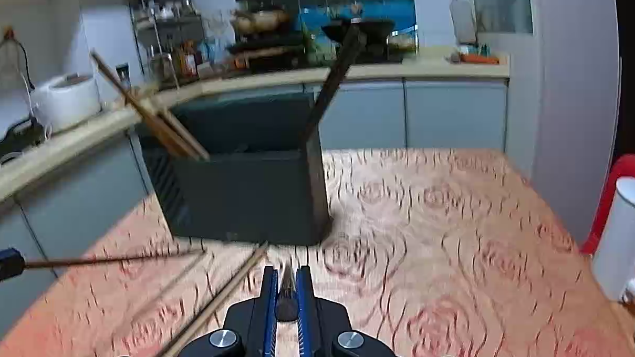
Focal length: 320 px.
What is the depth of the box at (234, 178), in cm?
37.8
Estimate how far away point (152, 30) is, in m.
1.36
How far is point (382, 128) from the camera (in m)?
1.12
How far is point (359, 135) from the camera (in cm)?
116.3
